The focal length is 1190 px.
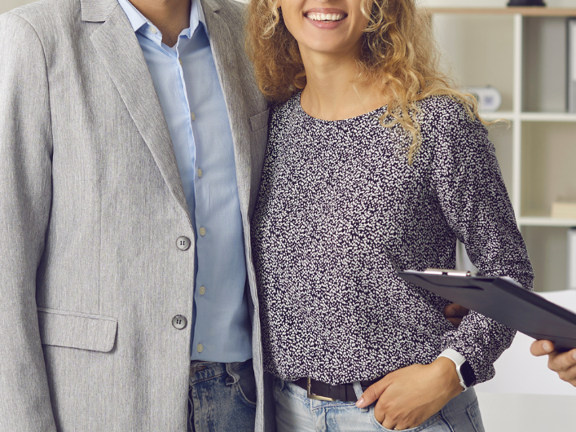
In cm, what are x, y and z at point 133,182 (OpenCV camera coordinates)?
(-21, -4, 159)

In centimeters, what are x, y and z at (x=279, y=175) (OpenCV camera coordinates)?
(-1, -6, 168)

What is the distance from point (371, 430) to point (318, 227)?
28 centimetres

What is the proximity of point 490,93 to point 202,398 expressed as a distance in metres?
3.50

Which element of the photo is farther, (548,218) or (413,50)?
(548,218)

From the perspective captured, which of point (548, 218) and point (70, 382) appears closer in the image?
point (70, 382)

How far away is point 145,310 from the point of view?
5.20 feet

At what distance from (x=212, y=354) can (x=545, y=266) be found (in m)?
3.61

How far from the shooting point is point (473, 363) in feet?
5.17

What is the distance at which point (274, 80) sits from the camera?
1769 millimetres

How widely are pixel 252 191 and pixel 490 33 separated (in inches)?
139

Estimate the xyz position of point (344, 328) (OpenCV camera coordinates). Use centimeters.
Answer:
(7, 15, 159)

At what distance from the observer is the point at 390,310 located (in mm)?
1593

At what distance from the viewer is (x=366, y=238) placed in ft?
5.23

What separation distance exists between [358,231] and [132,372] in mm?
353

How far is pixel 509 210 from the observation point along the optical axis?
5.45 ft

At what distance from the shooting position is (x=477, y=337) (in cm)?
159

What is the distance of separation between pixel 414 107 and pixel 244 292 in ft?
1.14

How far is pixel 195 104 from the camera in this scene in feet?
5.60

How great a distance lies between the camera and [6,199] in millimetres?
1529

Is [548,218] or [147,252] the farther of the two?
[548,218]
